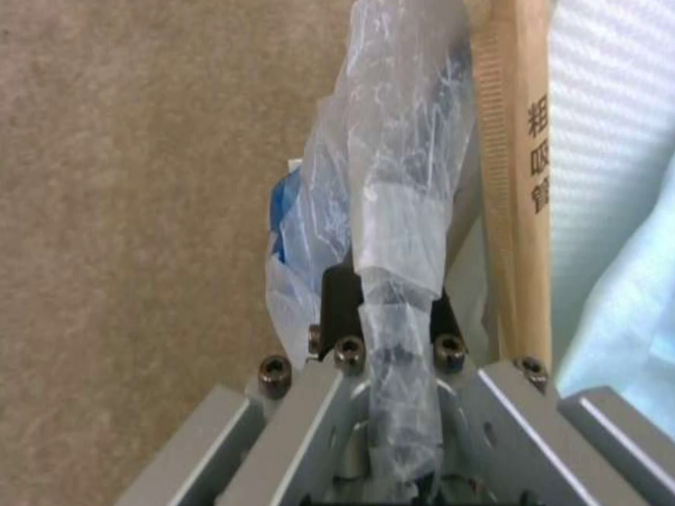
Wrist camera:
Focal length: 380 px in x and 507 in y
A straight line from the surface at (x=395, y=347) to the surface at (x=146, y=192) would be 32 centimetres long.
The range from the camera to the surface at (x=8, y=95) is 34 centimetres.
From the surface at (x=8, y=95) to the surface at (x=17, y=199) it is 8 centimetres.
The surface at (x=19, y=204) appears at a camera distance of 32 centimetres.
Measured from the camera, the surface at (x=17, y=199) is 32 centimetres away.
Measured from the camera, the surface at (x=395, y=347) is 10 centimetres away.
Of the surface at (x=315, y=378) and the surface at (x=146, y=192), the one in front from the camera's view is the surface at (x=315, y=378).
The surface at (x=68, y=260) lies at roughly 32 centimetres from the camera.
